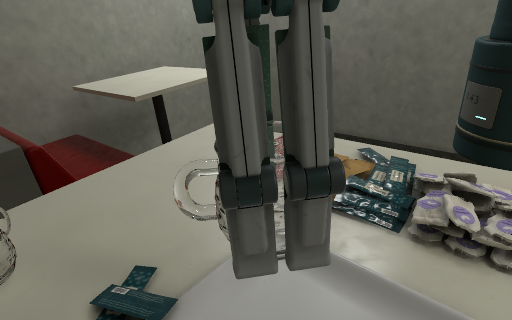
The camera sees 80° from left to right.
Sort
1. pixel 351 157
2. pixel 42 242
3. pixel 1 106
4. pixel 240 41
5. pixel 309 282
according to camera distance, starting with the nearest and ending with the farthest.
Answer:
pixel 240 41 < pixel 309 282 < pixel 42 242 < pixel 351 157 < pixel 1 106

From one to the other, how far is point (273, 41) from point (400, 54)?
114.9 centimetres

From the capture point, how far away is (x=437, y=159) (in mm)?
535

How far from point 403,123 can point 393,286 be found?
7.974ft

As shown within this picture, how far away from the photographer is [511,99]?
31.48 inches

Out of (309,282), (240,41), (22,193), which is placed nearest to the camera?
(240,41)

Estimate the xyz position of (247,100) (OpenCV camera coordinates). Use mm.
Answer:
(-4, -27, 136)

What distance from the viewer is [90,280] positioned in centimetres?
34.5

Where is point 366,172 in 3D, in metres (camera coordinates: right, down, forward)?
(0.185, 0.021, 0.508)

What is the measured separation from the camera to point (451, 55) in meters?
2.07

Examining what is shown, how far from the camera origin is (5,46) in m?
1.75

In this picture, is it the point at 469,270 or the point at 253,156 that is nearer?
the point at 253,156

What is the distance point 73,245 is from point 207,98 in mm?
2769

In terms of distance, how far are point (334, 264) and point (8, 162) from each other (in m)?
0.90

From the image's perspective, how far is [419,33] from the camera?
213.4cm

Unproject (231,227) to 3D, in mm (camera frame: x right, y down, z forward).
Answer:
(-14, 38, 170)

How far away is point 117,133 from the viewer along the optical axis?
2.40 metres

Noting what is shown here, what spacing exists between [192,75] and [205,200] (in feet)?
5.17

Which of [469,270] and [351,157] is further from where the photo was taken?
[351,157]

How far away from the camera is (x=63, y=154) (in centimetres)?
169.1

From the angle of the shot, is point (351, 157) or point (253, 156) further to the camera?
point (351, 157)

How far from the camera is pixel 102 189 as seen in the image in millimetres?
534

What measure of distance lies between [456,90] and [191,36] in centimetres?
217.5
